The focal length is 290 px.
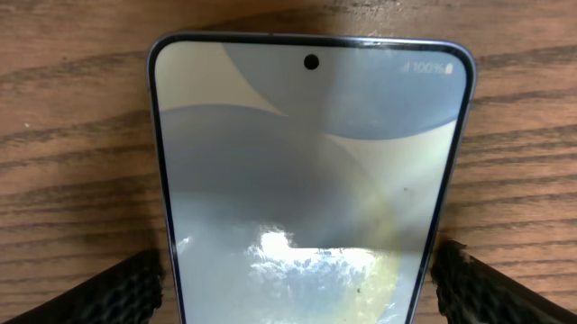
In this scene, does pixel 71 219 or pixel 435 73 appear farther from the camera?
pixel 71 219

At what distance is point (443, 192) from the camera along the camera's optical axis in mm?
78

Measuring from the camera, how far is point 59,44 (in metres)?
0.071

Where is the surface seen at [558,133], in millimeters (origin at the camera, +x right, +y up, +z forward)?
(73, 8, 79)

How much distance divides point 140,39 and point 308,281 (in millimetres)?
81

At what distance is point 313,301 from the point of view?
0.303ft

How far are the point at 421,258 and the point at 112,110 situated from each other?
96 mm

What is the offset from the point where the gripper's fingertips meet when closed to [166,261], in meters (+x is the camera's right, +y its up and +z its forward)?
(-0.039, 0.001, 0.000)

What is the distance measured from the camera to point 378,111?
0.229 ft

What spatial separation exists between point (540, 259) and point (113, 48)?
14.1 centimetres

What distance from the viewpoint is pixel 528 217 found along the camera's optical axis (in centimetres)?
8.9

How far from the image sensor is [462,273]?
0.080 metres

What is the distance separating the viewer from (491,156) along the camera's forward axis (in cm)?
8.1

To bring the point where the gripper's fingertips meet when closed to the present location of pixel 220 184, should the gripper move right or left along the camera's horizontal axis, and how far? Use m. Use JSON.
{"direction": "left", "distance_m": 0.017}

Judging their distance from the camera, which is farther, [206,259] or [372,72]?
[206,259]

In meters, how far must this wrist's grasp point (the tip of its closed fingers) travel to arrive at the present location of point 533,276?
0.083

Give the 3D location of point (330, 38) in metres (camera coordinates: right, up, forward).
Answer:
(0.009, 0.028, 0.066)

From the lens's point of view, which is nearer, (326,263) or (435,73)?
(435,73)

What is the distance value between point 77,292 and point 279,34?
0.077m

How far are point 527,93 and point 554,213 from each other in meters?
0.041

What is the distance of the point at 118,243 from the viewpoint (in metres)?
0.093

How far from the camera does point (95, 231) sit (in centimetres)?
9.1

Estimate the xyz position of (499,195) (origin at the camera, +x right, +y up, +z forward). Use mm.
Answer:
(62, -10, 86)

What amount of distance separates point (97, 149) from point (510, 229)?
4.93 inches
